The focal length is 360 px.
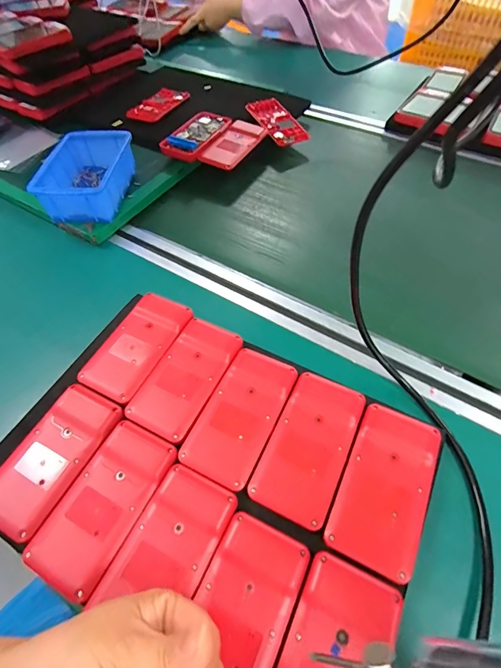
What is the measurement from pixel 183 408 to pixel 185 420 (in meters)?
0.011

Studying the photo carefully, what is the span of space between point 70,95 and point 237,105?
1.020 feet

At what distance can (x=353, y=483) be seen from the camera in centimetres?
28.2

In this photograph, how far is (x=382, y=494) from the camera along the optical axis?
27.5 centimetres

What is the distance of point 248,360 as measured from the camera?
0.348m

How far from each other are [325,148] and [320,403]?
0.486 metres

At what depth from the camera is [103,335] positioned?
386 mm

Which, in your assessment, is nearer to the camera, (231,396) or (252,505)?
(252,505)

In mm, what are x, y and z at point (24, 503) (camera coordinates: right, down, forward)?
(-178, 133, 287)

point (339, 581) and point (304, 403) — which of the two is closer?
point (339, 581)

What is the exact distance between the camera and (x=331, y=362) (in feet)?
1.251

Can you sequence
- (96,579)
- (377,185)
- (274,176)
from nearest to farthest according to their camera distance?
(377,185) → (96,579) → (274,176)

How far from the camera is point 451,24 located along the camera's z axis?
3.996 feet

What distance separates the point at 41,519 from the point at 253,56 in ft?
3.858

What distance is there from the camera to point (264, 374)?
34.0cm

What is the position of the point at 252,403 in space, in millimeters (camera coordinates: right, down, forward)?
(2, 62, 324)

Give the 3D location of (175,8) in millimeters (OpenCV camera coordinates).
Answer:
(-212, -917, 1026)

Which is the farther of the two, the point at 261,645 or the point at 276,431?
the point at 276,431

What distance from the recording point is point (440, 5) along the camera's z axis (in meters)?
1.223

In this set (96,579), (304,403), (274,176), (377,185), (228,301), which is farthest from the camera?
(274,176)

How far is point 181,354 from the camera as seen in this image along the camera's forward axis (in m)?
0.359

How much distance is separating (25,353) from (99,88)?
1.801 ft

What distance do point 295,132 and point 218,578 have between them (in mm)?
620
